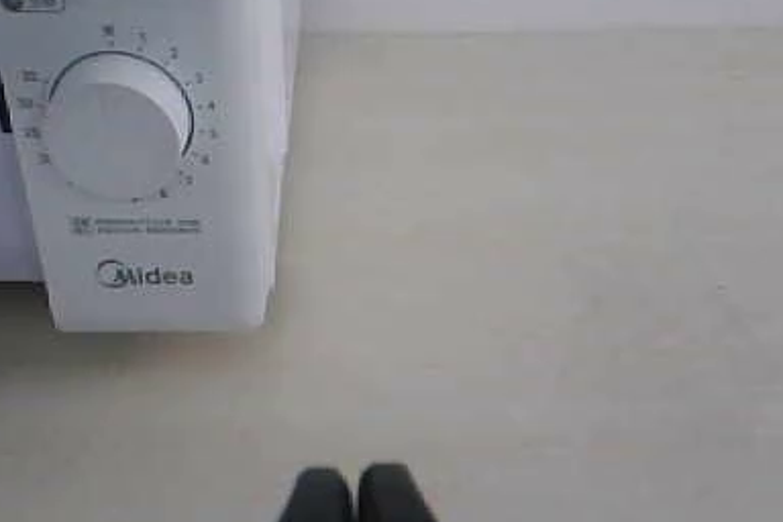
Prompt: How wide do my fingers need to spread to hold one of the dials? I need it in mm. Tell me briefly.
Response: Edge to edge, the dials span 44 millimeters.

